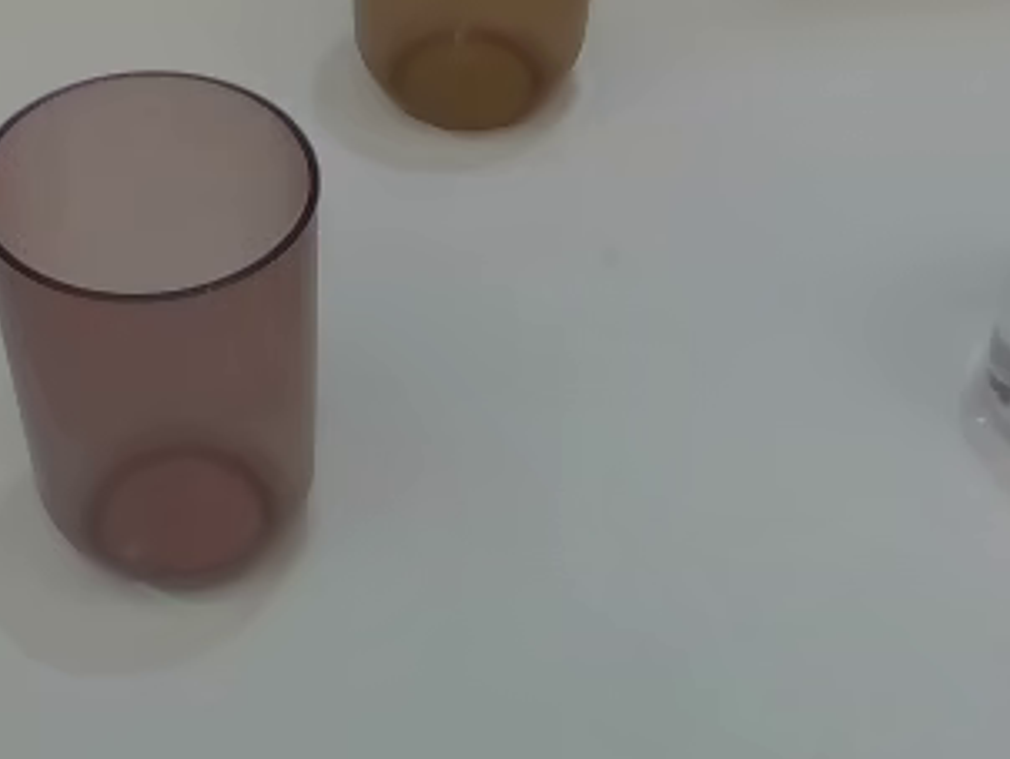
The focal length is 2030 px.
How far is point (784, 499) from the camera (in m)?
0.457
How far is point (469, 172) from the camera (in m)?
0.535
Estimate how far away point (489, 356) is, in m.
0.488
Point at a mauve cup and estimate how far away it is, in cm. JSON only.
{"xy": [152, 326], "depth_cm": 37.6}
